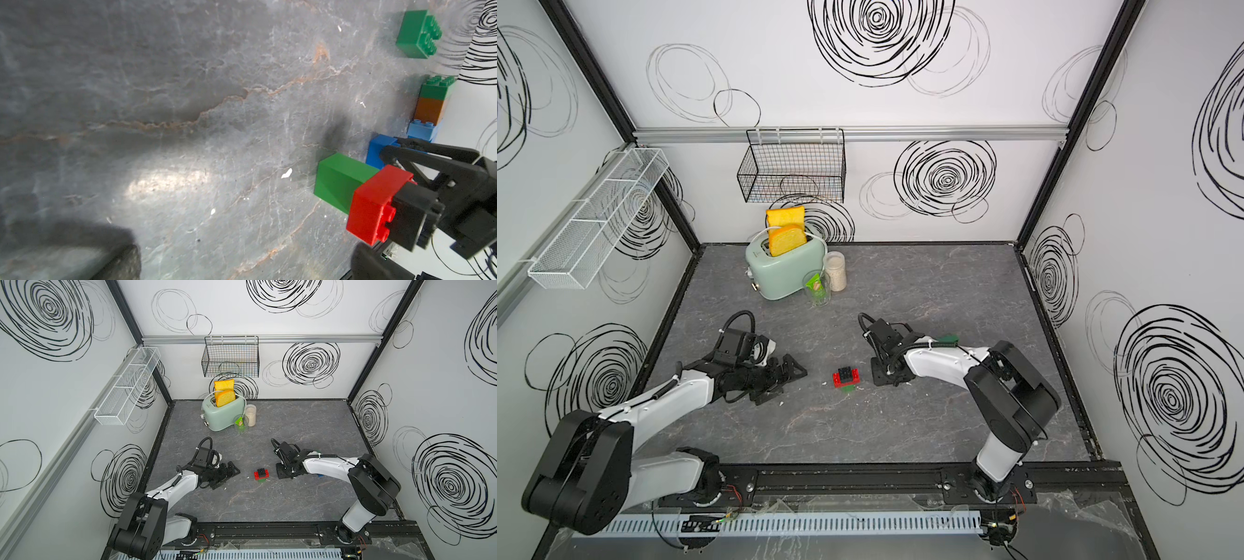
Operator: How far must the fingertips go to be at the long green brick seen at (415, 36) (centimeters)?
Robot: Approximately 25.1 centimetres.
